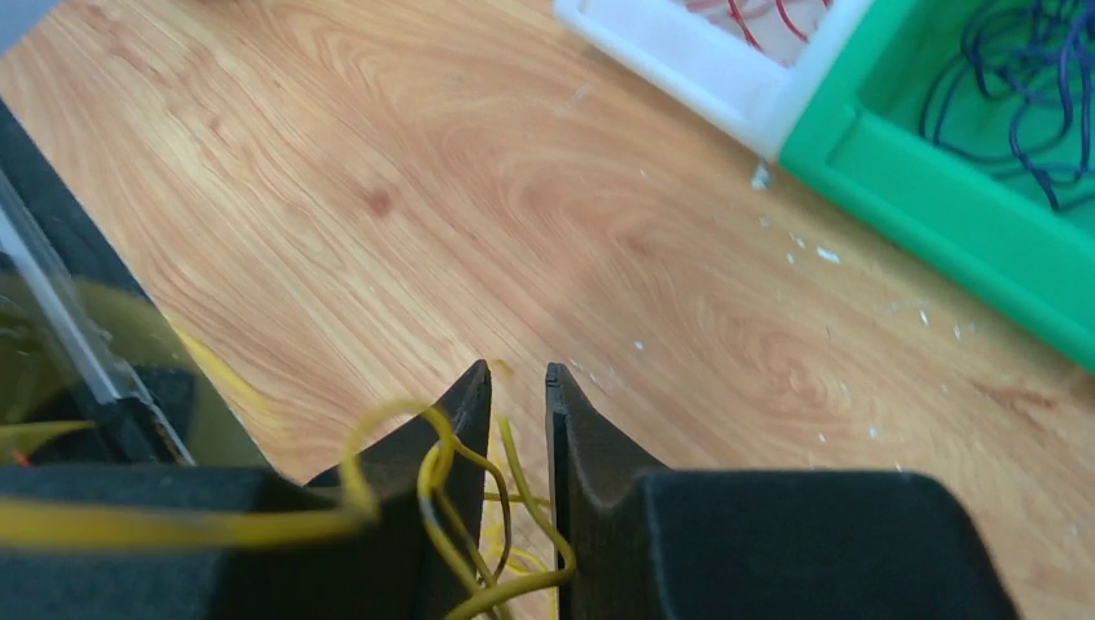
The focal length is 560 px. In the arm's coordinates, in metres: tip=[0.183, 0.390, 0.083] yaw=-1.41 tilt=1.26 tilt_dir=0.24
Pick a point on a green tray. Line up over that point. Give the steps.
Green tray: at (975, 222)
Going straight down, the gripper lands at: (570, 425)
Offset right in the picture ≈ 0.131 m
Offset up in the picture ≈ 0.046 m
Picture right, in the arm's axes = (cos(yaw), sin(yaw)) = (cos(-1.41), sin(-1.41)) = (0.160, -0.987)
Picture up, in the arm's axes = (-sin(yaw), cos(yaw)) = (0.987, 0.160)
Move = offset right × picture right + offset up × picture up = 0.131 × (0.160, -0.987) + 0.046 × (0.987, 0.160) = (0.066, -0.122) m
Goal = tip + move = (0.183, 0.390) + (0.066, -0.122) = (0.249, 0.268) m
Length of the move = √(0.066² + (-0.122)²) = 0.139 m
Lined up before moving (within 0.02 m)? 0.139 ≥ 0.02, so no
